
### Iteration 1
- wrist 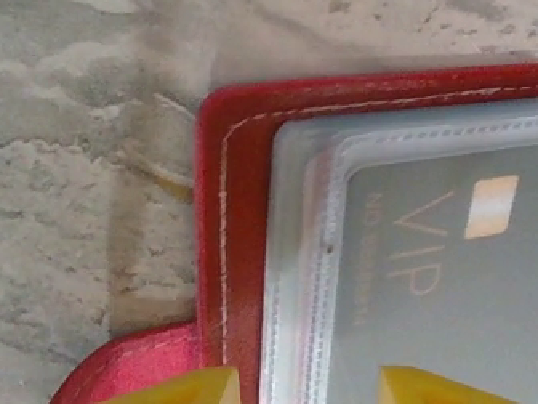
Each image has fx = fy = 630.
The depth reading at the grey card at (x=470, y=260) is 0.11 m.

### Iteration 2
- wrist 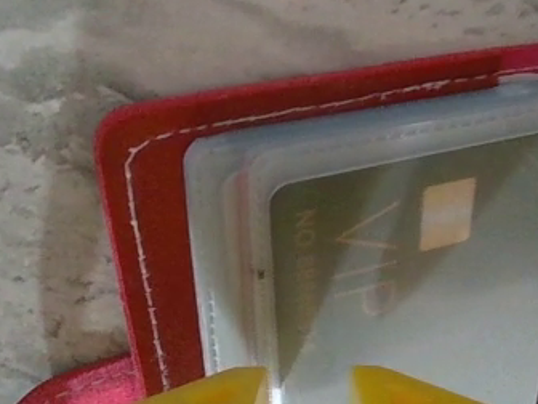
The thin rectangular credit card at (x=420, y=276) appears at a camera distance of 0.10 m.
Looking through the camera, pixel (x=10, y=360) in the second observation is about 0.09 m away.

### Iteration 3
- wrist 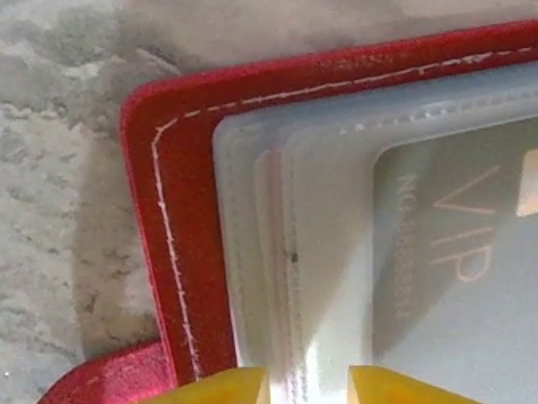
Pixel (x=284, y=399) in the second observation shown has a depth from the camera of 0.10 m.

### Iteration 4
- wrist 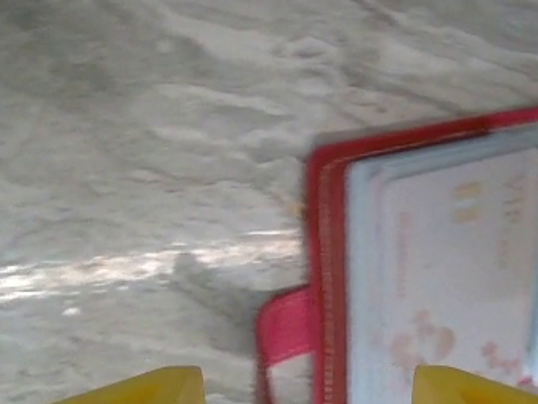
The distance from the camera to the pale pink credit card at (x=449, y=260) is 0.18 m.

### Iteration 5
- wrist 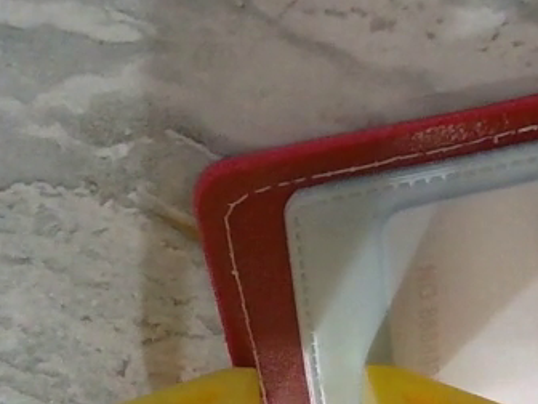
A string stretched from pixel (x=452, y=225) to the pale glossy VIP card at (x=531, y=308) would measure 0.02 m.
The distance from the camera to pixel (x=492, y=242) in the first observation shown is 0.11 m.
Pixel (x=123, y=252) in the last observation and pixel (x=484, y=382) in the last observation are 0.06 m apart.
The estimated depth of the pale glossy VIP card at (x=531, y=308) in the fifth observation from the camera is 0.09 m.
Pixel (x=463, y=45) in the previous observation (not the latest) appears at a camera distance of 0.17 m.
